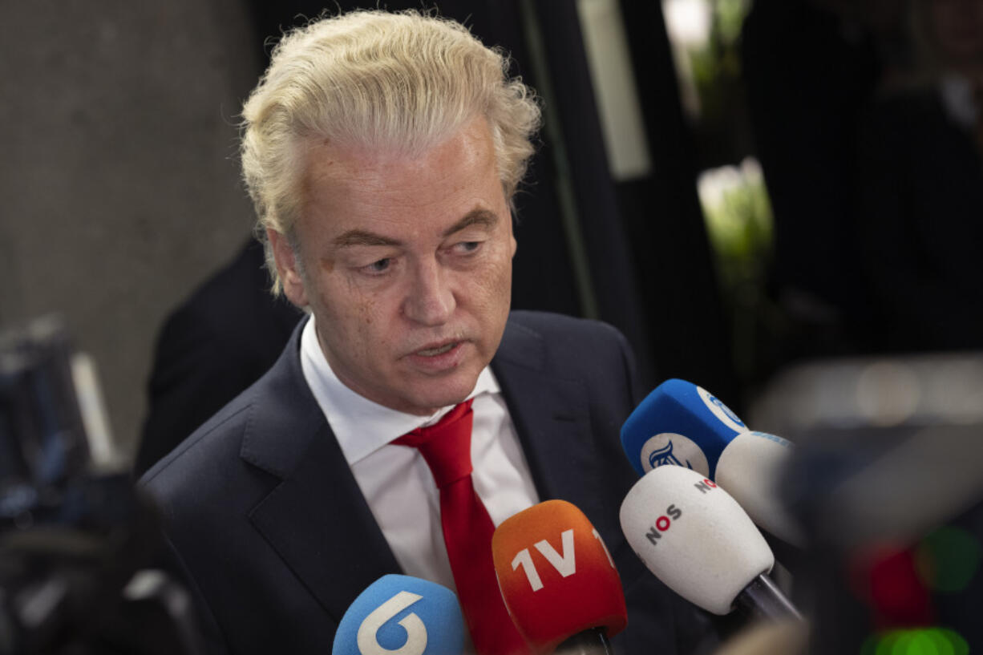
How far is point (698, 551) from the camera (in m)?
1.992
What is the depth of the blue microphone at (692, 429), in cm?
211.9
